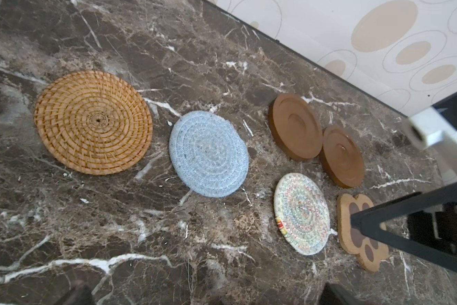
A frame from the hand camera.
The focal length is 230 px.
1. The rattan coaster located at (92, 115): how wide? (Unit: meters) Number only.
0.104
2. The blue-grey woven coaster located at (209, 155) or the brown paw-shaped coaster located at (372, 251), farther from camera?
brown paw-shaped coaster
3. What depth does the camera see the brown wooden rimmed disc located at (296, 129) at? (Unit: meters) Number only.
0.373
4. distance camera the rattan coaster located at (92, 115)
(Unit: meters) Number only.
0.231
